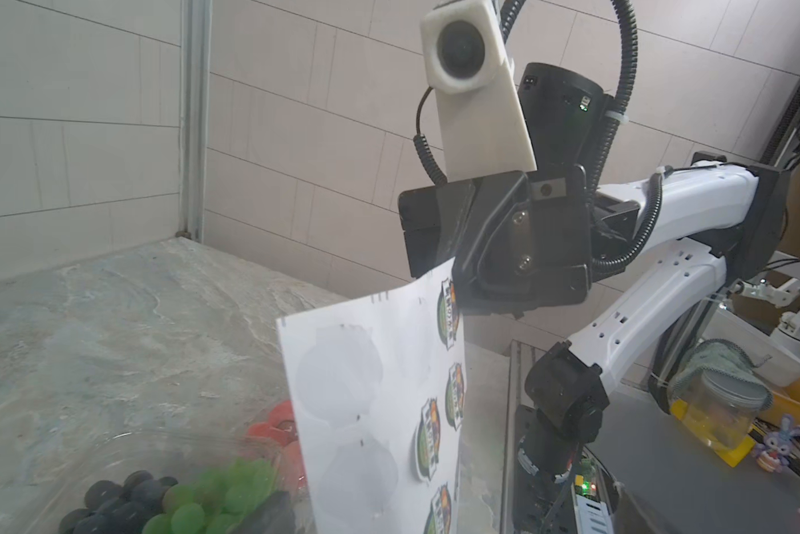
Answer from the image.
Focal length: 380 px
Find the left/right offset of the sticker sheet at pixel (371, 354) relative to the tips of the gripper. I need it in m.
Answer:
Best guess: 0.02 meters to the left.
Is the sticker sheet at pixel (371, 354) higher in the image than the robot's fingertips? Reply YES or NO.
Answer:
YES.
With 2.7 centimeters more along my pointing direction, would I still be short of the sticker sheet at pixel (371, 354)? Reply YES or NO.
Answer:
NO.
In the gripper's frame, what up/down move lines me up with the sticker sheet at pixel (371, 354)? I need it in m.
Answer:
Move 0.03 meters up.
